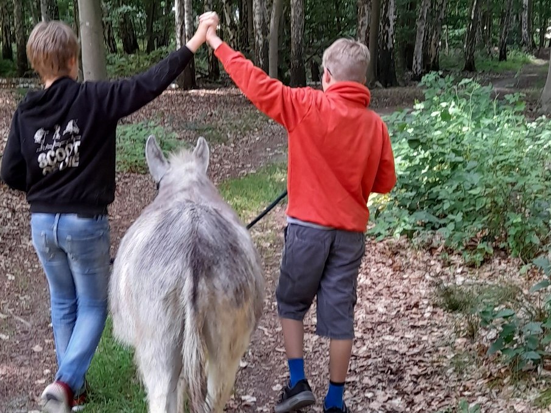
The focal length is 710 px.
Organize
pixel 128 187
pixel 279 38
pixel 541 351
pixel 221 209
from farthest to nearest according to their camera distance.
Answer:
1. pixel 279 38
2. pixel 128 187
3. pixel 541 351
4. pixel 221 209

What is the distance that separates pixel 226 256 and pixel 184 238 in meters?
0.19

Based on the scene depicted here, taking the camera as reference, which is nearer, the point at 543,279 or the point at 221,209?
the point at 221,209

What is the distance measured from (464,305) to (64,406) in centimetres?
292

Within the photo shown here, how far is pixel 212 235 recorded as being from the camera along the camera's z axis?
298 centimetres

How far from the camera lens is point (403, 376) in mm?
4293

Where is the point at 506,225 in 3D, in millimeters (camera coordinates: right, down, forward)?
(1944, 164, 6014)

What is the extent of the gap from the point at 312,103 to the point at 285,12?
22.6 m

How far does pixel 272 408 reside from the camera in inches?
159

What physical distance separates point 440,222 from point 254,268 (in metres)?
3.59

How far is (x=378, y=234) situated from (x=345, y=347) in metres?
3.22

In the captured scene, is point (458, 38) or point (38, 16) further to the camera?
point (458, 38)

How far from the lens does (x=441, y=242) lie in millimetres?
6333

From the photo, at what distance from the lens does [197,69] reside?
23124 millimetres

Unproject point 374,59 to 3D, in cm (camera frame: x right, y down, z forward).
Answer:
(300, -447, 2162)

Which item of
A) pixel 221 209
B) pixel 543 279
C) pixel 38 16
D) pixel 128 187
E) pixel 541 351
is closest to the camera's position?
pixel 221 209

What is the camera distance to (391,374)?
4346 mm

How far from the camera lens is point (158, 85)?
3.16 metres

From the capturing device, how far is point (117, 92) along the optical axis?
126 inches

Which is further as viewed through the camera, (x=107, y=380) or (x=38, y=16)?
(x=38, y=16)

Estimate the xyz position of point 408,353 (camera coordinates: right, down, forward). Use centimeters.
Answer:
(86, 95, 460)

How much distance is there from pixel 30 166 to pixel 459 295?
10.9 ft

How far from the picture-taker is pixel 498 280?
5.58 meters
